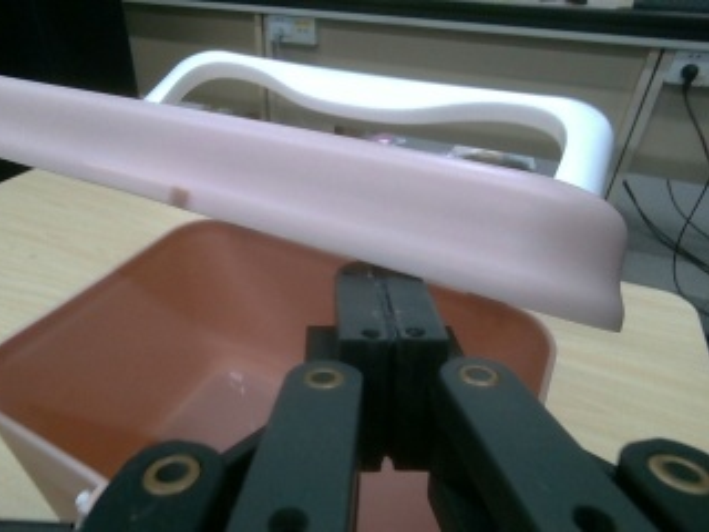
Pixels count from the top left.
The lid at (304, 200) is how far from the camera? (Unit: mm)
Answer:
About 95 mm
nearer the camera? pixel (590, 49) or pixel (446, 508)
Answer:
Pixel (446, 508)
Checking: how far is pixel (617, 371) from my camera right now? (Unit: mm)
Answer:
About 378 mm
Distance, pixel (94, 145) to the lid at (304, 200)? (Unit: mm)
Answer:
About 76 mm
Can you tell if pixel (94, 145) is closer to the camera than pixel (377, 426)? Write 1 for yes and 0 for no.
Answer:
0
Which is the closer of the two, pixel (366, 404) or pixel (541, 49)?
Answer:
Pixel (366, 404)
